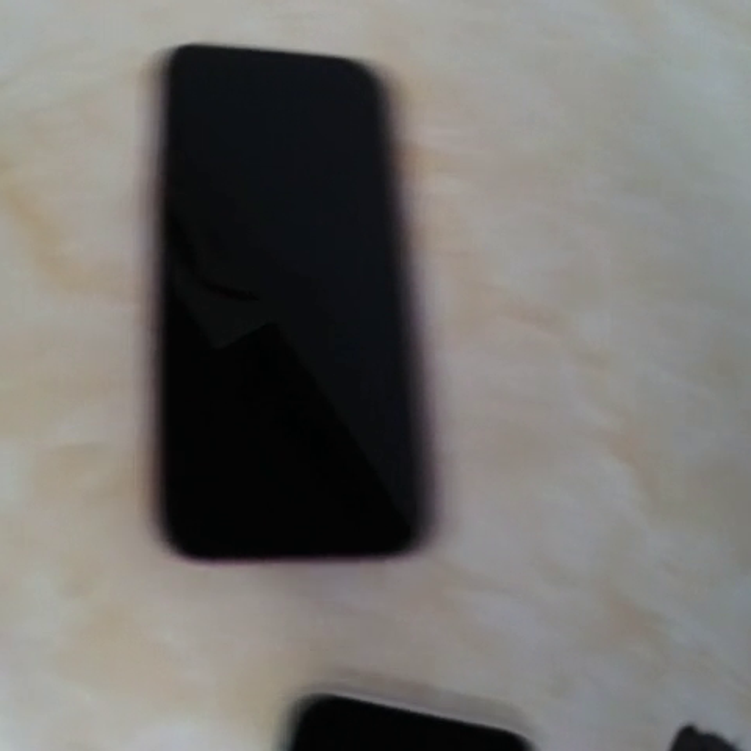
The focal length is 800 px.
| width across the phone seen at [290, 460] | 69 mm |
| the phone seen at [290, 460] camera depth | 205 mm |
